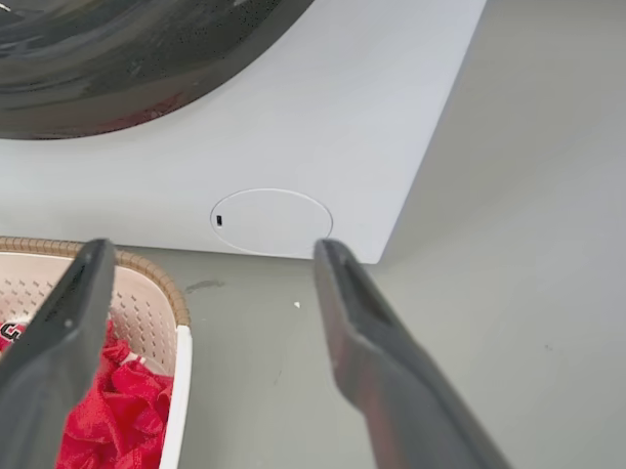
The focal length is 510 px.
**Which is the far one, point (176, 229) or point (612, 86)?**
point (612, 86)

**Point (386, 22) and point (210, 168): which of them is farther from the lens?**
point (210, 168)

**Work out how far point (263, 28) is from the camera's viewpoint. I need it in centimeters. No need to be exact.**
26 centimetres

